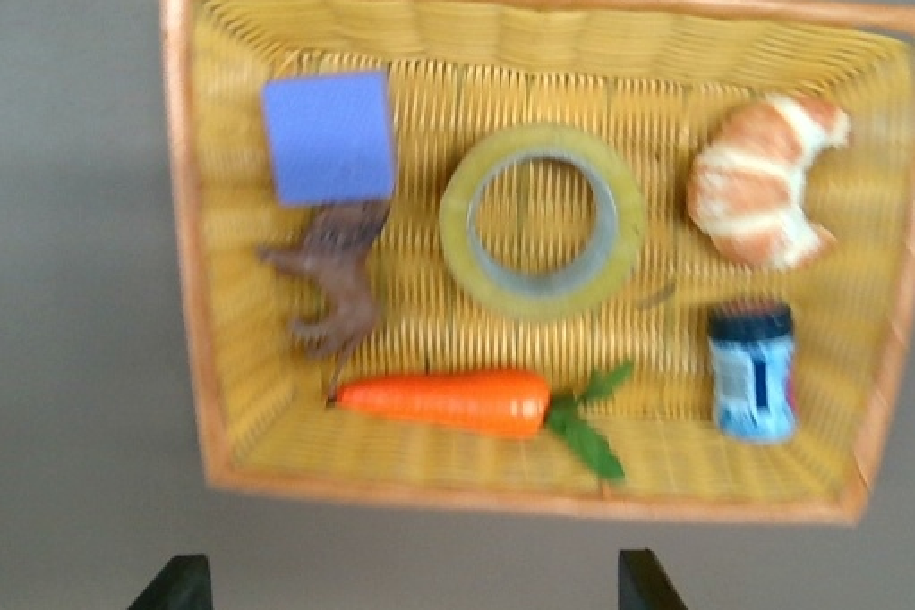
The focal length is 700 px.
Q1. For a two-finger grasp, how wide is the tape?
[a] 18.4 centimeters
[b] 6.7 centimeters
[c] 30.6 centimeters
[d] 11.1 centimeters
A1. [d] 11.1 centimeters

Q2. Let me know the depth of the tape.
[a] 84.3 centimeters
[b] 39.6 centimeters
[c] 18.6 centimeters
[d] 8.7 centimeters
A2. [b] 39.6 centimeters

